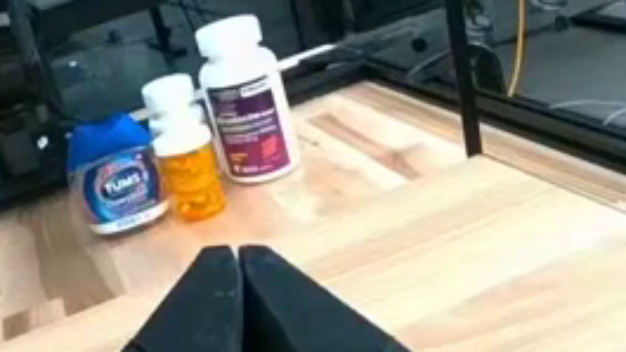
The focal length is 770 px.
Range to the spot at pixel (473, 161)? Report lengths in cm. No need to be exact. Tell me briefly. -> Along the camera's viewing axis, the spot at pixel (473, 161) is 47cm out.
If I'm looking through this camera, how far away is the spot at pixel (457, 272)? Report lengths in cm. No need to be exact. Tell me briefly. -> The distance from the camera to the spot at pixel (457, 272) is 37cm.
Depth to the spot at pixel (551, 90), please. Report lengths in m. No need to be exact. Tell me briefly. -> The camera sees the spot at pixel (551, 90) at a depth of 2.91m.
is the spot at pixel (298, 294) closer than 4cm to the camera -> no
